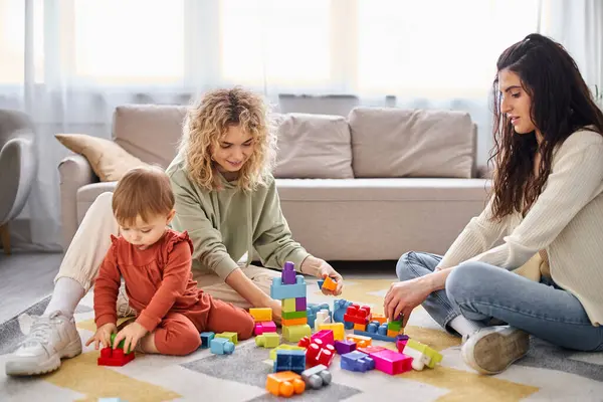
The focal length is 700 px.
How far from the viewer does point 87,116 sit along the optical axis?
13.3 feet

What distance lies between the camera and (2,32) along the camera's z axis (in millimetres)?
3947

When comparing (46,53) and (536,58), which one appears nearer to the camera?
(536,58)

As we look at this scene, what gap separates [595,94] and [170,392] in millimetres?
3594

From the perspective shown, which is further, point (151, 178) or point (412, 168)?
point (412, 168)

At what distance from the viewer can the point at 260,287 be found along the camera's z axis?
2.25 meters

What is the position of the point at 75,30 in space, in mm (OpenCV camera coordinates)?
(-1304, -985, 4020)

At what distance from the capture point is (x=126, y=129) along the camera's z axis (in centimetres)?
370

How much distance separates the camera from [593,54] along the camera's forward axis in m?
4.27

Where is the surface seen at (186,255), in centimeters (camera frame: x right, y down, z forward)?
(-30, 14, 181)

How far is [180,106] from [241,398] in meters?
2.58

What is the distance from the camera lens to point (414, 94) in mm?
4223

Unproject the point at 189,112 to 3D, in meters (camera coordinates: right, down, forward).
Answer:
(-0.36, -0.28, 2.22)

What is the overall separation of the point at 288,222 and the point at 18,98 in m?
1.90

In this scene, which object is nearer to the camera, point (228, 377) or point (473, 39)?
point (228, 377)

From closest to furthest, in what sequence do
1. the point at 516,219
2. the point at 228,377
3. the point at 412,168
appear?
the point at 228,377 → the point at 516,219 → the point at 412,168

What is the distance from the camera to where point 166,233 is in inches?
72.5

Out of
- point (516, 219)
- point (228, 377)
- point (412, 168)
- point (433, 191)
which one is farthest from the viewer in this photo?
point (412, 168)

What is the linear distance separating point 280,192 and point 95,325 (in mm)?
1353

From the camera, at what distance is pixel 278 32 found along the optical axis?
4.14 metres

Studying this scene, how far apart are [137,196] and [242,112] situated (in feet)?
1.62

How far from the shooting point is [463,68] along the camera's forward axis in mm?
4219

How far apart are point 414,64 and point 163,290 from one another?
2.86 m
